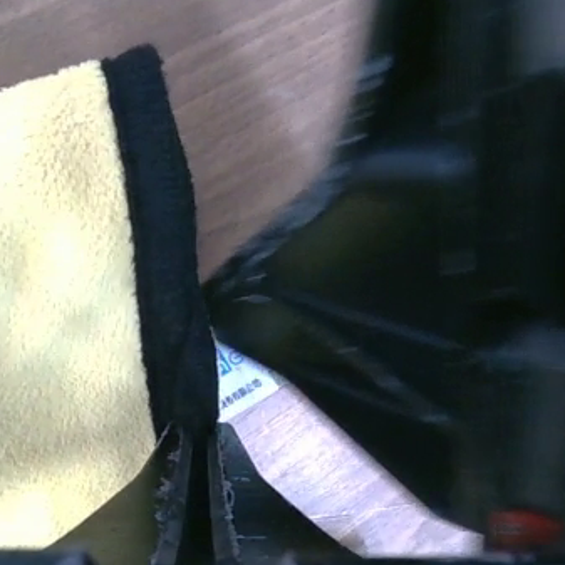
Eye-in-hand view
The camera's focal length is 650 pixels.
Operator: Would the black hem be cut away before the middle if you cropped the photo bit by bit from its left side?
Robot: yes
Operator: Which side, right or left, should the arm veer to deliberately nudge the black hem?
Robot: left
